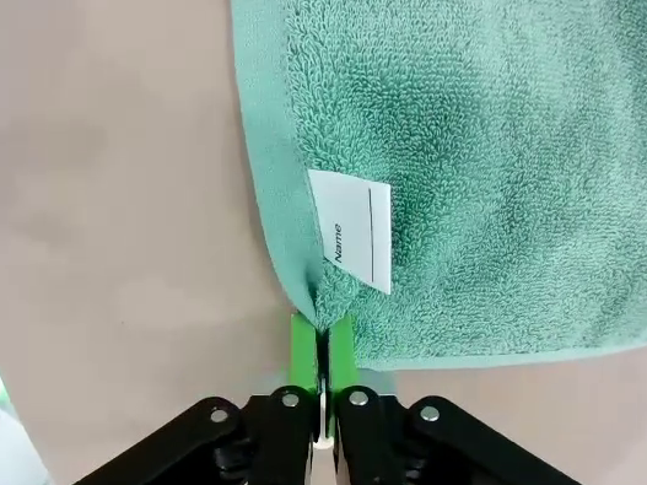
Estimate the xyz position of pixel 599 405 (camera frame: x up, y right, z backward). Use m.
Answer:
(-0.083, 0.142, -0.187)

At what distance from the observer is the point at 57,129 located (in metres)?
0.13

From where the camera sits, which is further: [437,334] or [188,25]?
[437,334]

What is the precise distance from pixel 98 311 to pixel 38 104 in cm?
8.2

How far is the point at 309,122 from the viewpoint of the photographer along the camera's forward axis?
130 millimetres

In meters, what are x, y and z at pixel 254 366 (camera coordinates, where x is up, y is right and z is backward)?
(-0.049, -0.027, -0.169)

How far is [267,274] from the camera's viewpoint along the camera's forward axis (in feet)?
0.50

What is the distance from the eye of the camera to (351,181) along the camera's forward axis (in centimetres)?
13.2

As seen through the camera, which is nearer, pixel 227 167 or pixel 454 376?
pixel 227 167

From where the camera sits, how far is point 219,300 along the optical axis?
15.7 centimetres

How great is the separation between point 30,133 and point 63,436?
157 millimetres

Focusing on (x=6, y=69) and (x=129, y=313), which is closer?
(x=6, y=69)

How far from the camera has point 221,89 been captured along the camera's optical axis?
0.13 meters

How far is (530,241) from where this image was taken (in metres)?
0.15

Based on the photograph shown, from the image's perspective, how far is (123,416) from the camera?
18.2cm

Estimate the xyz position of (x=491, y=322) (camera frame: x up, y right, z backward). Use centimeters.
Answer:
(-3.0, 6.4, -16.0)

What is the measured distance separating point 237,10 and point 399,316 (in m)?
0.12

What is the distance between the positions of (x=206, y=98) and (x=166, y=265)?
0.06 metres

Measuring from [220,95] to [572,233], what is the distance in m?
0.13

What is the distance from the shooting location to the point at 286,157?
0.440ft

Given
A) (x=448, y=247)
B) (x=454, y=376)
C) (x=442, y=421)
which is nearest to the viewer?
(x=442, y=421)

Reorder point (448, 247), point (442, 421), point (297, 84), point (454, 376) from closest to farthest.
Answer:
point (442, 421) → point (297, 84) → point (448, 247) → point (454, 376)

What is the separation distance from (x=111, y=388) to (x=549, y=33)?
0.22 metres
